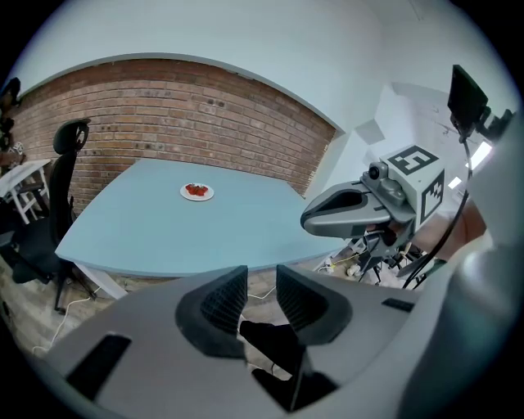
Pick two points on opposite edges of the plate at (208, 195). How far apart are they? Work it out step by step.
Physical size ≈ 14.5 cm
Opposite edges: (180, 191), (213, 191)
Apparent size = 213 - 180 = 33 px
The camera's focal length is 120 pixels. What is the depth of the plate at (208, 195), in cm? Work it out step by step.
Depth = focal length * physical size / apparent size = 120 * 14.5 / 33 = 52.7 cm
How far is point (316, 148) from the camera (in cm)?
104.6
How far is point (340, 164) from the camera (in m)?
1.008
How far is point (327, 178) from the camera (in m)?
1.080
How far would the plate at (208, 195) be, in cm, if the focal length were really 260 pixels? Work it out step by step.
Depth = focal length * physical size / apparent size = 260 * 14.5 / 33 = 114.2 cm
